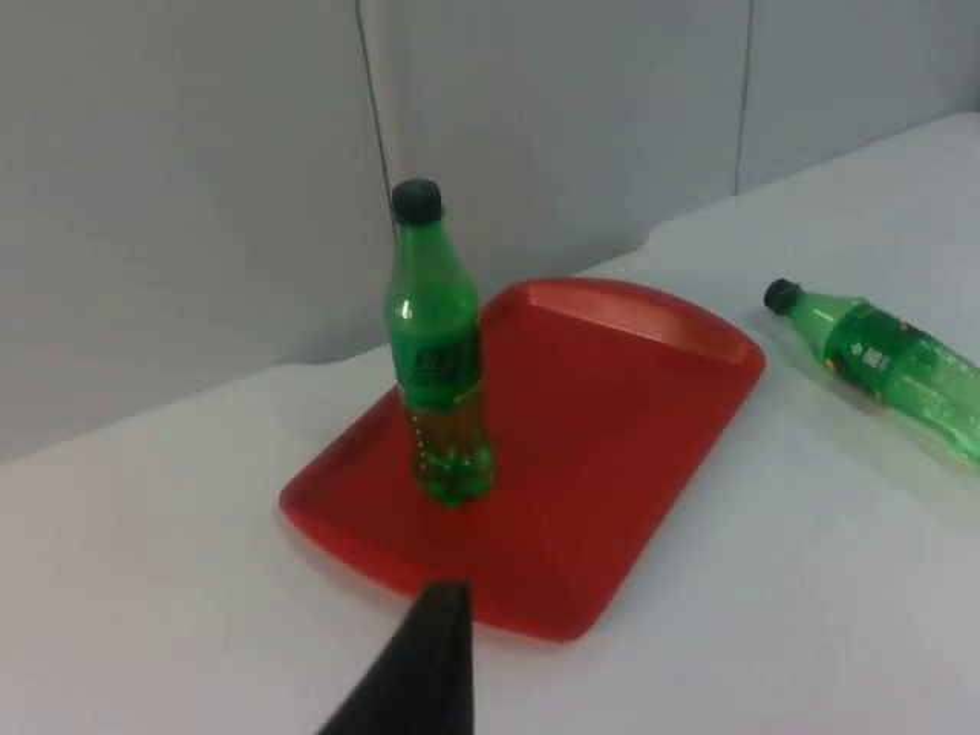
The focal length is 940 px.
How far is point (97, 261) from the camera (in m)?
0.71
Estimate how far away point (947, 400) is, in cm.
68.6
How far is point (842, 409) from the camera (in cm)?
74.9
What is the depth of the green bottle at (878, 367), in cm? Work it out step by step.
Physical span ≈ 6.1 cm
Opposite edges: (863, 391), (907, 324)
Span in pixels = √((907 − 863)² + (391 − 324)²) = 80 px
Distance = focal length × physical span / span in pixels = 940 × 6.1 / 80 = 71.7 cm
